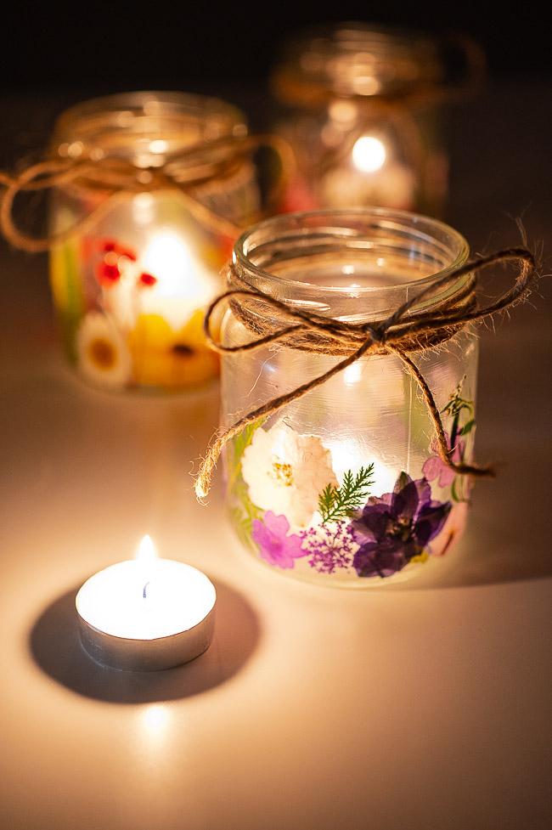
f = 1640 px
Input: What's your best estimate of how long the jar mouth opening at pixel [345, 246] is? (Unit: cm)
Output: Around 7.4 centimetres long.
Input: What's your best estimate of how long the clear glass jar at pixel [354, 412] is? (Unit: cm)
Output: Around 11.0 centimetres long.
Input: What's your best estimate of how long the twine bow at pixel [366, 341] is? (Unit: cm)
Output: Around 9.7 centimetres long.
Input: Is the clear glass jar at pixel [354, 412]'s width bigger than 14 centimetres? Return a boolean.
Output: false
Input: Say how far the twine bow at pixel [366, 341] is from the jar mouth opening at pixel [345, 246]. (Unit: cm)
Output: I'd say 9.7 centimetres.
